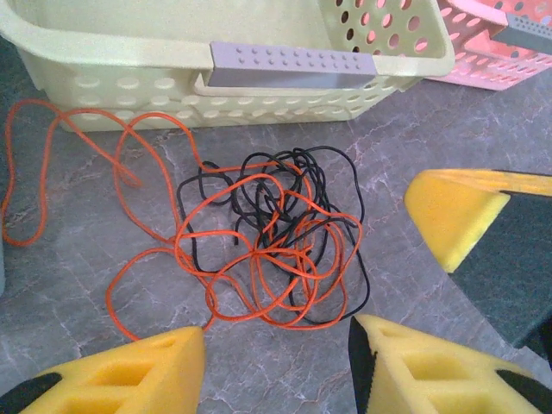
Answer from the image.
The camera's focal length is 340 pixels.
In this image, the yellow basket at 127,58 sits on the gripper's left.
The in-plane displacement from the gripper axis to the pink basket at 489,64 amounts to 18.2 cm right and 5.7 cm up.
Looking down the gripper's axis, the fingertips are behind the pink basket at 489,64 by 24.7 cm.
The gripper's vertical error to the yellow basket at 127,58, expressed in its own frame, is 6.8 cm up.
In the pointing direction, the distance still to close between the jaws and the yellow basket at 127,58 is 4.9 cm.
